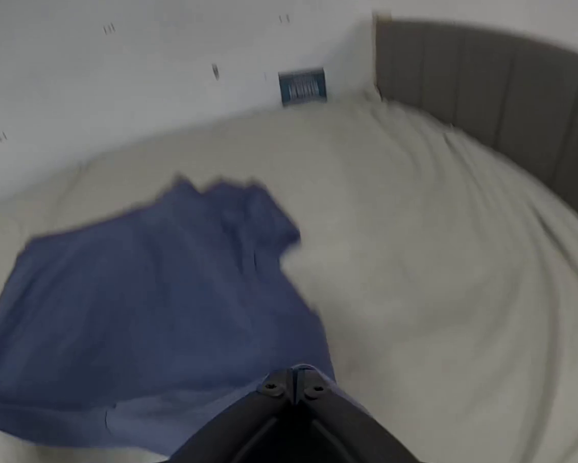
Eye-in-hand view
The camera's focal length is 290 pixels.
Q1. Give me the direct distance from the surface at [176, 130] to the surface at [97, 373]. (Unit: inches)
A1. 35.9 inches

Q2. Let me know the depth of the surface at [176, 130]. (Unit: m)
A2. 0.981 meters

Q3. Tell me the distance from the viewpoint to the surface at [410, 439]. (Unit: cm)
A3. 20.5 centimeters

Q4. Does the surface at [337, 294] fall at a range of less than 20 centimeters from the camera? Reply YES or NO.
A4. NO

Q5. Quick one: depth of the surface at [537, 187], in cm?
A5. 38.3 centimeters

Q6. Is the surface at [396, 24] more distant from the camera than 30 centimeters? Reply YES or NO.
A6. YES

